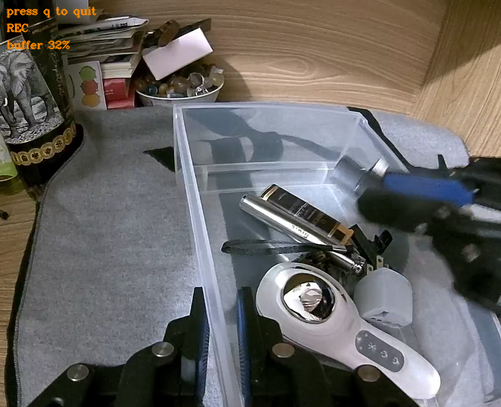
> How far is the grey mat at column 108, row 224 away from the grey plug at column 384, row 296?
202 millimeters.
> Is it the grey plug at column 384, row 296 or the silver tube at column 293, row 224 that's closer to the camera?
The grey plug.
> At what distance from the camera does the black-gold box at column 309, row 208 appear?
216 millimeters.
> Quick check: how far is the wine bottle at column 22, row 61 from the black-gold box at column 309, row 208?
242 millimeters.
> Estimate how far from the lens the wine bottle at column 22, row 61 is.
122 millimeters.
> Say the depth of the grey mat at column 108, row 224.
195 millimeters.
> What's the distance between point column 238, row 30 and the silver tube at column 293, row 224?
286 millimeters.
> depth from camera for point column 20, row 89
134 millimeters.
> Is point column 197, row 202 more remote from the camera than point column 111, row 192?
No.
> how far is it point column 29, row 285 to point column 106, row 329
75 millimeters.
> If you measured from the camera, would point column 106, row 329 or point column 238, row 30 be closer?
Point column 106, row 329.
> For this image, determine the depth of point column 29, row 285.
147 millimeters.
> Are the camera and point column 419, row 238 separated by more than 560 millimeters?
No.
